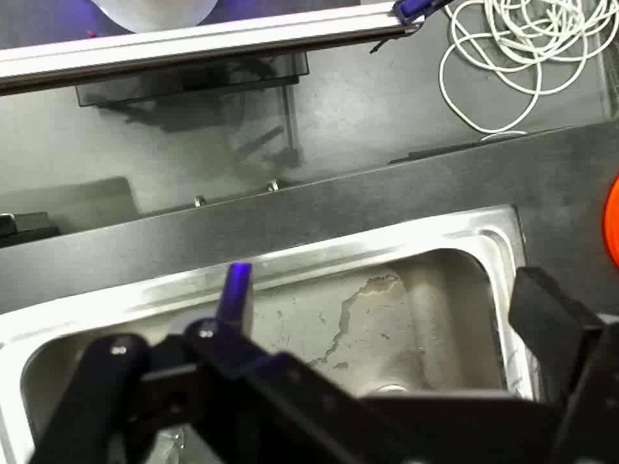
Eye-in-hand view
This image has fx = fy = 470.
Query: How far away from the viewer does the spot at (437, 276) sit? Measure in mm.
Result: Around 595 millimetres.
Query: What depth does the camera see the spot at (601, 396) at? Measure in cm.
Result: Around 9 centimetres.
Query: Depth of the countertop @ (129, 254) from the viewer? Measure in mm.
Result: Around 440 millimetres.
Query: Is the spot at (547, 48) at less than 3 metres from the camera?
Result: Yes.
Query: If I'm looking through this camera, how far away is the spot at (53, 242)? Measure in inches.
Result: Around 17 inches.
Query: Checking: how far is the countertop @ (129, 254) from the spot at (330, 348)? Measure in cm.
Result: Around 29 centimetres.
